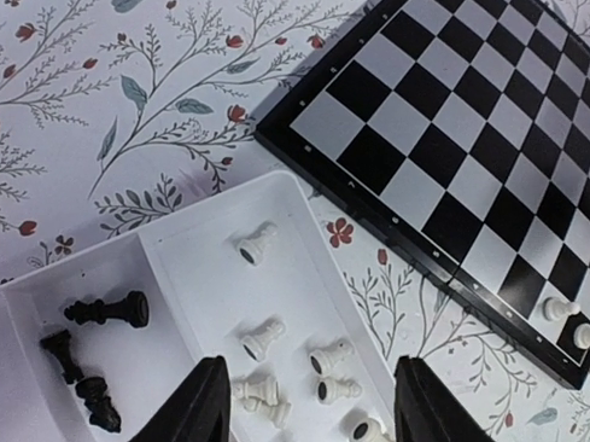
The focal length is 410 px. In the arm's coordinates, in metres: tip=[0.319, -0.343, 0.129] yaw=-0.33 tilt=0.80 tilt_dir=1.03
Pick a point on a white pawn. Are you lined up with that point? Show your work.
White pawn: pixel (257, 342)
Going straight down, the gripper lands at: (266, 339)
Error right in the picture ≈ -0.005 m
Error up in the picture ≈ -0.002 m
Picture right, in the arm's axes = (cos(yaw), sin(yaw)) = (cos(-0.33), sin(-0.33)) = (0.946, -0.324)
Picture up, in the arm's axes = (-sin(yaw), cos(yaw)) = (0.324, 0.946)
Move = error right × picture right + error up × picture up = -0.005 × (0.946, -0.324) + (-0.002) × (0.324, 0.946) = (-0.005, 0.000) m
Target = tip + move = (0.319, -0.343) + (-0.005, 0.000) = (0.314, -0.343) m
Distance to move = √((-0.005)² + 0.000²) = 0.005 m
Lined up (within 0.02 m)? 0.005 < 0.02, so yes
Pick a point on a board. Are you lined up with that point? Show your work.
Board: pixel (466, 128)
Going straight down, the gripper lands at: (266, 339)
Error right in the picture ≈ 0.126 m
Error up in the picture ≈ 0.127 m
Picture right, in the arm's axes = (cos(yaw), sin(yaw)) = (cos(-0.33), sin(-0.33)) = (0.946, -0.324)
Picture up, in the arm's axes = (-sin(yaw), cos(yaw)) = (0.324, 0.946)
Move = error right × picture right + error up × picture up = 0.126 × (0.946, -0.324) + 0.127 × (0.324, 0.946) = (0.160, 0.079) m
Target = tip + move = (0.319, -0.343) + (0.160, 0.079) = (0.479, -0.264) m
Distance to move = √(0.160² + 0.079²) = 0.178 m
Lined up (within 0.02 m)? 0.178 ≥ 0.02, so no
